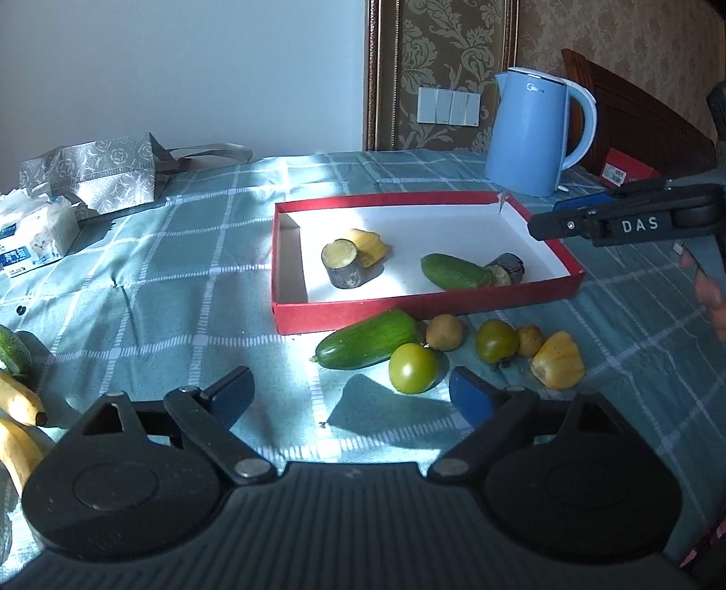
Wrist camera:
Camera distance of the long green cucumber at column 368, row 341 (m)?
about 0.235 m
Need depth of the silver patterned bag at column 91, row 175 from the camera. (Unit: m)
about 0.415 m
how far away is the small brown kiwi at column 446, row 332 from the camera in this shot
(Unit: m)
about 0.251 m
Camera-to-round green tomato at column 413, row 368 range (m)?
about 0.217 m
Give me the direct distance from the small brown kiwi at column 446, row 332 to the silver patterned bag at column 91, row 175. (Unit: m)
about 0.575 m
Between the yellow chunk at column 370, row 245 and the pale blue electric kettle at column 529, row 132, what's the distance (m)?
about 0.405 m
